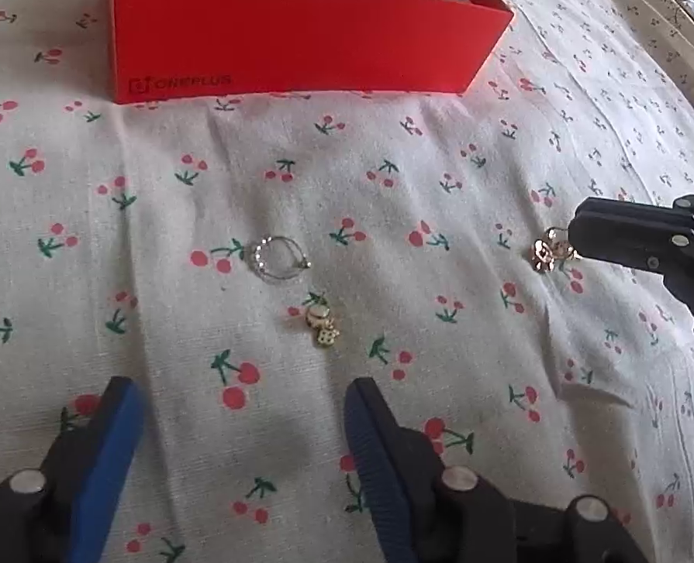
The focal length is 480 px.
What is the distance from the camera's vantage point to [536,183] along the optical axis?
215mm

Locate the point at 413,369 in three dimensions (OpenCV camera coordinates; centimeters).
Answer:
(2.1, 2.7, 14.6)

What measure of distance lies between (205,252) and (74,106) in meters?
0.079

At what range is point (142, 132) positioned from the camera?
0.155 m

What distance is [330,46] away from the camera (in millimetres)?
178

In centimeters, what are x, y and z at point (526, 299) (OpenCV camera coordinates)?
(7.2, 0.7, 18.0)

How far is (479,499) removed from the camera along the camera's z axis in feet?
0.253

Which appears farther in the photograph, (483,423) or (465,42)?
(465,42)

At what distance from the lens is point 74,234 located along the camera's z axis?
12.7 centimetres

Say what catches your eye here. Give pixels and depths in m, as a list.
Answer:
- gold earring (545,250): 0.198 m

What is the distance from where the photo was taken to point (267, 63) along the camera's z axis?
175mm

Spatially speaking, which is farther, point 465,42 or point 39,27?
point 465,42

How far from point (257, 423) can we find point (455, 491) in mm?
62

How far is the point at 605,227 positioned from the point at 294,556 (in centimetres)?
15.1

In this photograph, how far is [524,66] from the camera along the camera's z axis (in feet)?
0.889

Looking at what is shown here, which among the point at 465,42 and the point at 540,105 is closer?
the point at 465,42

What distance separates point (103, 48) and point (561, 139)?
23.6 cm

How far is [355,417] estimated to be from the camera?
4.38 inches
